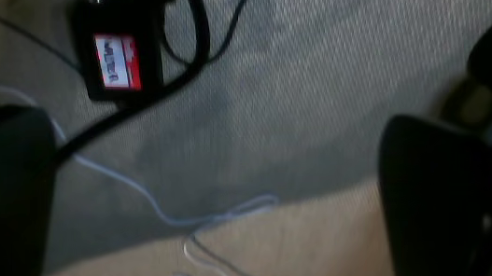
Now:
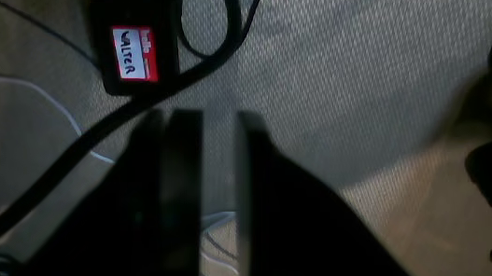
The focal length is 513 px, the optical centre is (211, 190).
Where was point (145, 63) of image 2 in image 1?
[128, 71]
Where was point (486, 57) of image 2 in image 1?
[465, 63]
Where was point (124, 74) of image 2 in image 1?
[108, 82]
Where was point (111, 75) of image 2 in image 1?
[95, 83]
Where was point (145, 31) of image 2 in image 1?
[127, 39]
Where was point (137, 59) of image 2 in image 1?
[120, 67]
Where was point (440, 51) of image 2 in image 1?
[419, 58]
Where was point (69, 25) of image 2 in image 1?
[53, 33]
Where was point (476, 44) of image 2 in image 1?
[455, 51]
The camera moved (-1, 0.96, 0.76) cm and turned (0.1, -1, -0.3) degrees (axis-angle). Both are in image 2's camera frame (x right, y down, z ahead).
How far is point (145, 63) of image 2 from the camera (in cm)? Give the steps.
In image 1: (128, 71)
Lens distortion: small
Without the rotation = (128, 71) rotated by (-0.1, 1, 0.3) degrees = (138, 72)
Shift in y = 72 - 63 = 9 px, too small to triangulate
Estimated depth: about 63.4 cm
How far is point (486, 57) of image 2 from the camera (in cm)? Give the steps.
In image 1: (465, 63)
Lens distortion: small
Without the rotation = (465, 63) rotated by (-0.1, 1, 0.3) degrees = (477, 64)
Shift in x = 477 - 486 = -9 px, too small to triangulate
Estimated depth: about 70.1 cm
